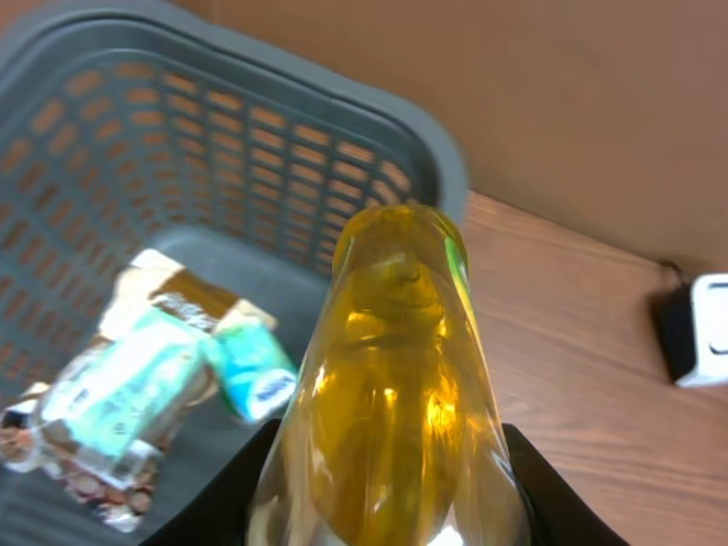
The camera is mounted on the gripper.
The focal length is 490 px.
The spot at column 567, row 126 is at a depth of 54.0 cm.
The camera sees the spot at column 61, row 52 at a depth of 32.7 cm.
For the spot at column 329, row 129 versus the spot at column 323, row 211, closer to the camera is the spot at column 329, row 129.
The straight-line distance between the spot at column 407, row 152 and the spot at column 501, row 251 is 33.7 cm.
